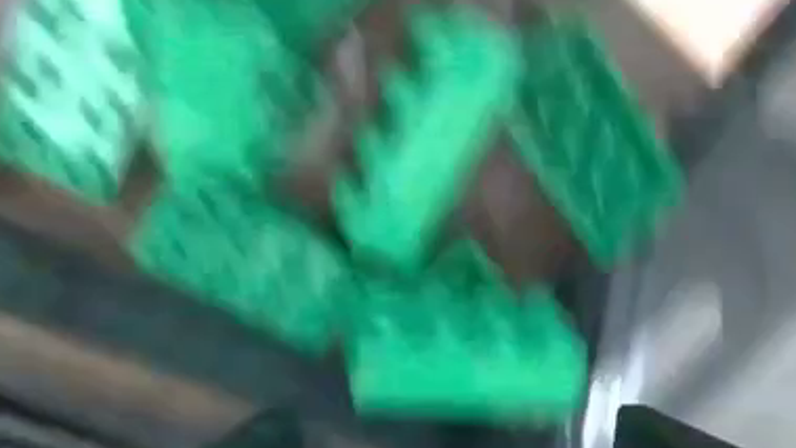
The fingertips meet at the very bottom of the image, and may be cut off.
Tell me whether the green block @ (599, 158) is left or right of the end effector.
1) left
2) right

2

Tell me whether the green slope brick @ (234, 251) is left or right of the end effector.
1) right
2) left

2

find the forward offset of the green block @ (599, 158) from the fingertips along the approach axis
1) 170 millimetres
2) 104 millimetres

2

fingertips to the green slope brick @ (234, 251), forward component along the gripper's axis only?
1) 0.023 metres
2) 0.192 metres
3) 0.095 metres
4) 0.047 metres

3

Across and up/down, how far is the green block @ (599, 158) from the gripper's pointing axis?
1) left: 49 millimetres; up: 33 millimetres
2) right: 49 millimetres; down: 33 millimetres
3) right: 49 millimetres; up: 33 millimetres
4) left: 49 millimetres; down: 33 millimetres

3

